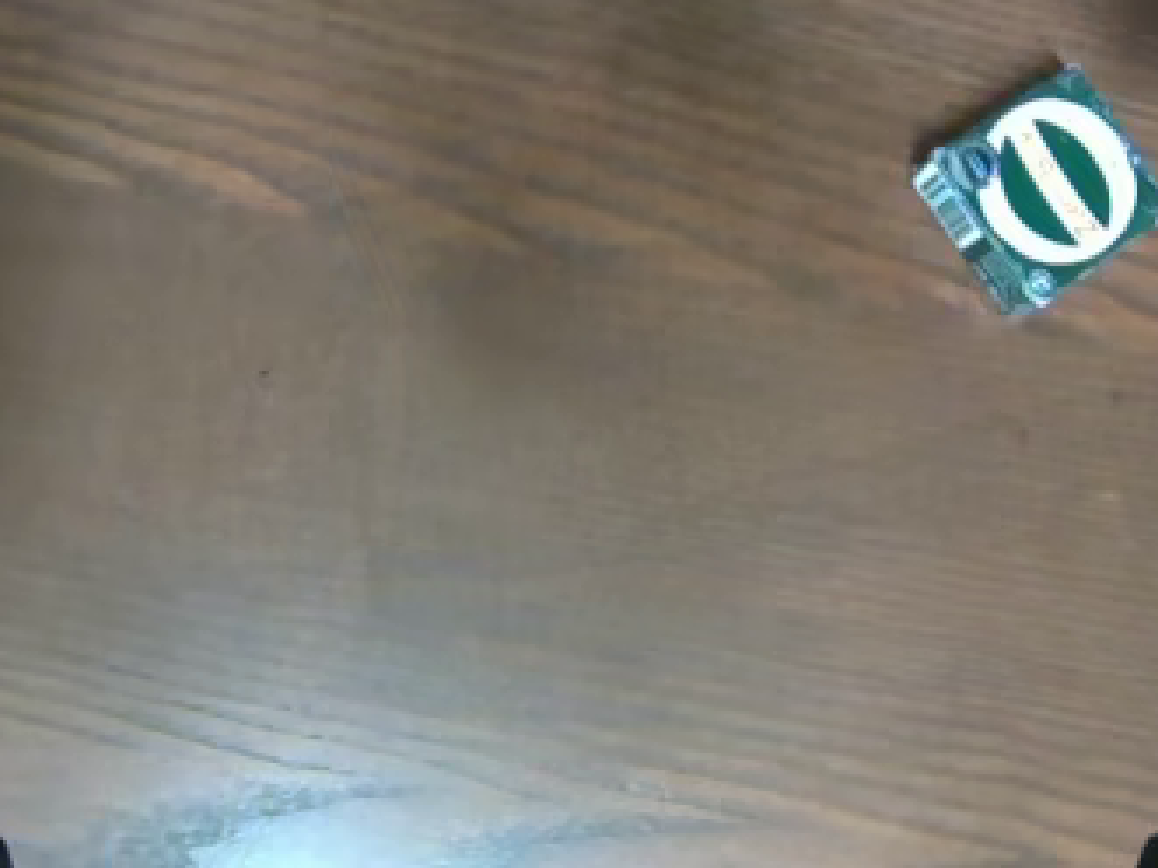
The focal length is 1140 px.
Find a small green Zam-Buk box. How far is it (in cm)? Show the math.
Location: (1037, 187)
Opposite edges: (960, 249), (1125, 137)
Apparent size = √((1125 − 960)² + (249 − 137)²) = 199 px
Actual size ≈ 6.9 cm
Distance from the camera = focal length × actual size ÷ apparent size = 1140 × 6.9 ÷ 199 = 39.5 cm
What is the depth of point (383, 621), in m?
0.373
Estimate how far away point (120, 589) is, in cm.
36.6
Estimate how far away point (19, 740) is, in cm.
36.0
